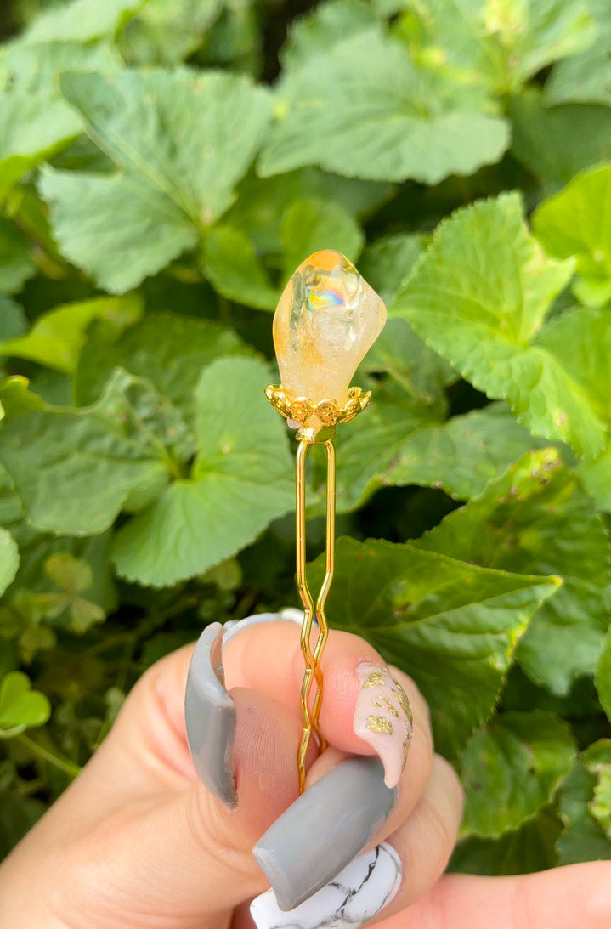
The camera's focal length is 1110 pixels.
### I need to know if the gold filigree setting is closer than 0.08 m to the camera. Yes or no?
No

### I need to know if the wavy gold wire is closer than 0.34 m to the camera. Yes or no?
Yes

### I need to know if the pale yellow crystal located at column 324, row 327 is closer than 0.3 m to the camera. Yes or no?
Yes

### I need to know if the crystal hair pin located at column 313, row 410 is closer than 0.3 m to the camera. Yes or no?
Yes

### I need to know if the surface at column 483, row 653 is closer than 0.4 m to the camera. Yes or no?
Yes

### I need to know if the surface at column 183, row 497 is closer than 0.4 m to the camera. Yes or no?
Yes

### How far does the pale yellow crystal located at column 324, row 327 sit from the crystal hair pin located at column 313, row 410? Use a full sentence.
The direct distance between the crystal hair pin located at column 313, row 410 and the pale yellow crystal located at column 324, row 327 works out to 0.013 m.

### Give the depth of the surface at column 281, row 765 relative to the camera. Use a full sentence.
The distance from the camera to the surface at column 281, row 765 comes out to 0.177 m.

